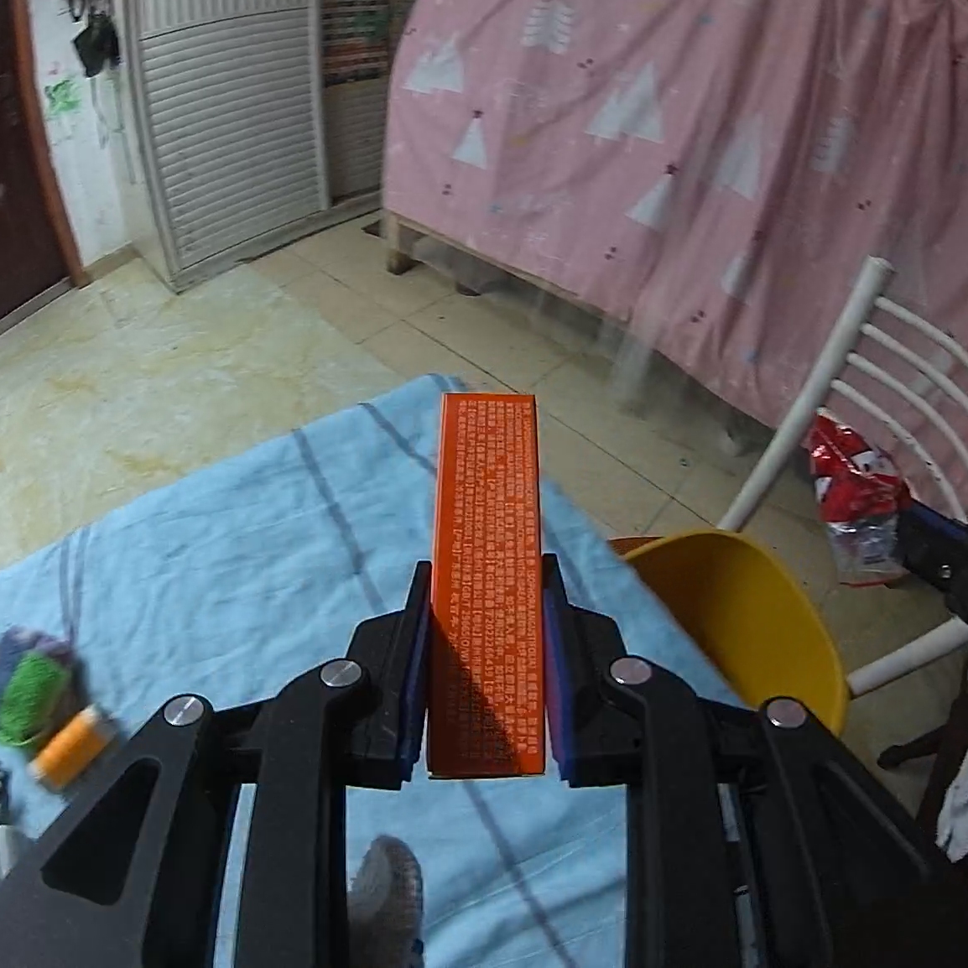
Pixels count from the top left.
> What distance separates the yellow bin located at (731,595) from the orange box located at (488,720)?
Approximately 41.2 centimeters.
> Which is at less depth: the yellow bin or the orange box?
The orange box is closer.
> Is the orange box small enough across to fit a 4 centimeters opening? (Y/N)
Y
